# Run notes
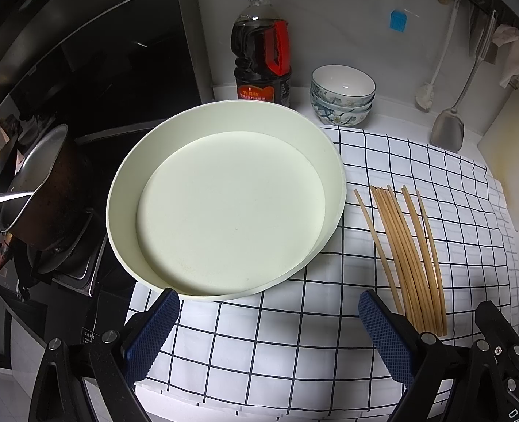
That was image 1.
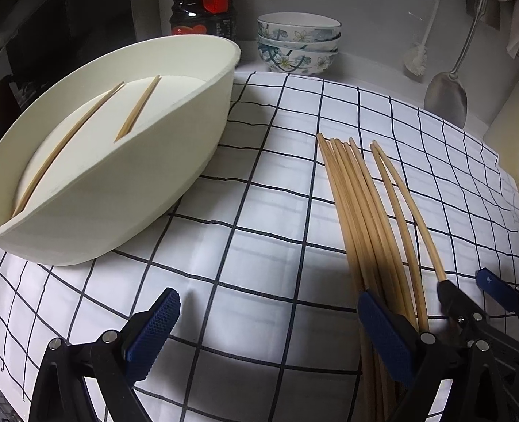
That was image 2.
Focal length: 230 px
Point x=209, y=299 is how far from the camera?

It's about 12.0 cm away.

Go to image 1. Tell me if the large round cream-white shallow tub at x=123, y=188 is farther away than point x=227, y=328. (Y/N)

Y

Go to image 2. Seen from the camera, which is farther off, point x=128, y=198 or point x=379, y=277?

That would be point x=379, y=277.

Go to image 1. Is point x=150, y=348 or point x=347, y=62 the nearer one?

Pretty sure it's point x=150, y=348.

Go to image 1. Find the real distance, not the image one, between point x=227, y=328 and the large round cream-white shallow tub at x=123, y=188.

My estimate is 22.7 cm.

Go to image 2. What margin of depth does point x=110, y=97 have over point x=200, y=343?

Point x=110, y=97 is farther by 11.6 cm.

